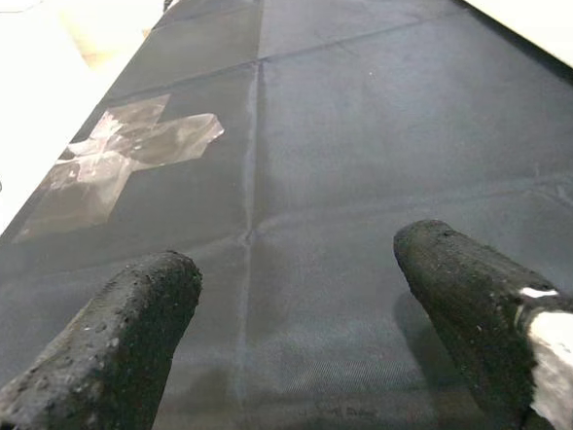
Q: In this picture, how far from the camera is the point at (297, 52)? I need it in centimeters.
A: Around 32 cm.
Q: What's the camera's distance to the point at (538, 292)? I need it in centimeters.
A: Around 6 cm.
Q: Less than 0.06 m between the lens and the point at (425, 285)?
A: No.
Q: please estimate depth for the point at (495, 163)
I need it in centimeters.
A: Around 17 cm.
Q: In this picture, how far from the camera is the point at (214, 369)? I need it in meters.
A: Around 0.14 m.
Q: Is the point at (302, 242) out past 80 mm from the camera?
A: Yes.
